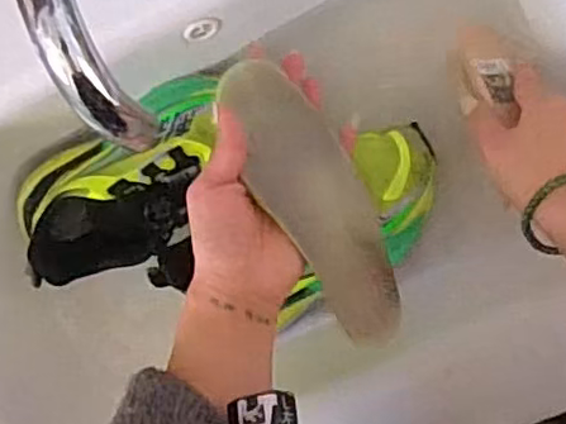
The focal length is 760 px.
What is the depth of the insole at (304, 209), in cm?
50.0
